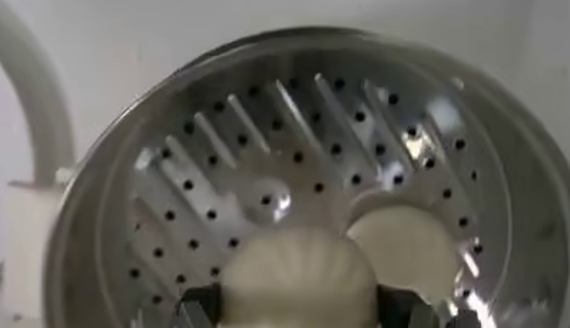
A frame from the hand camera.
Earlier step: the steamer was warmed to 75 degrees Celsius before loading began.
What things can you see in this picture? There are two pale buns, a metal steamer tray with holes, dark gripper tips and a blurry white object at the left.
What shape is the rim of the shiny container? Round, like a circle
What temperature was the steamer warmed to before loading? It was warmed to 75 degrees Celsius.
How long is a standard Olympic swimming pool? 50 metres
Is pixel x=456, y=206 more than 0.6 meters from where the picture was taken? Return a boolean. false
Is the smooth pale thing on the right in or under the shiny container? In
